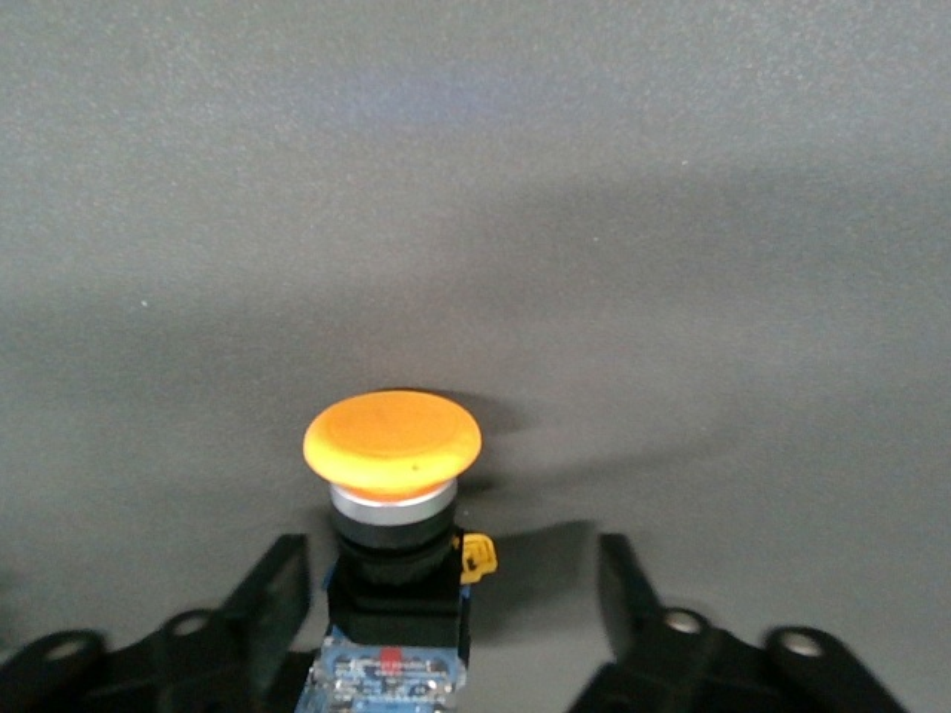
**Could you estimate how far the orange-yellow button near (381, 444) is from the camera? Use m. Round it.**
0.13 metres.

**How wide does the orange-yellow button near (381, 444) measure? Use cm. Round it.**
4 centimetres.

